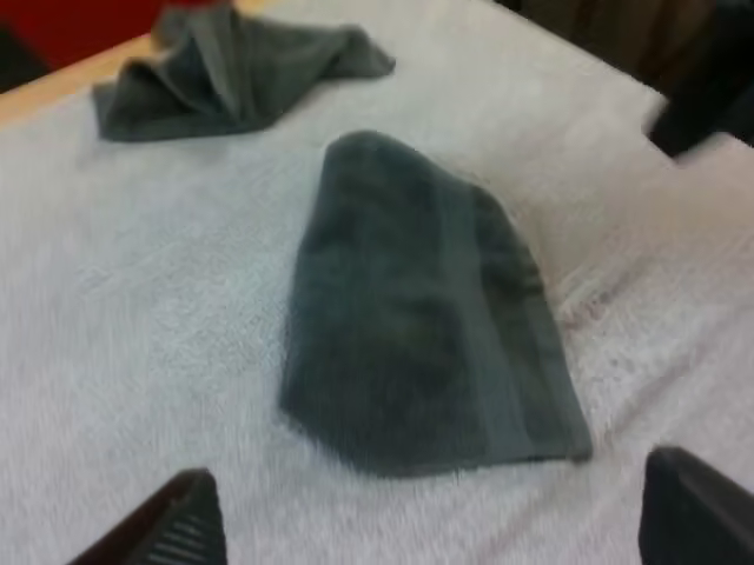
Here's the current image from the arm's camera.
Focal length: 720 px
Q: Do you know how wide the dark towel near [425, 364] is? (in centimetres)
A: 16.7
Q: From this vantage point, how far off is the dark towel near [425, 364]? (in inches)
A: 17.2
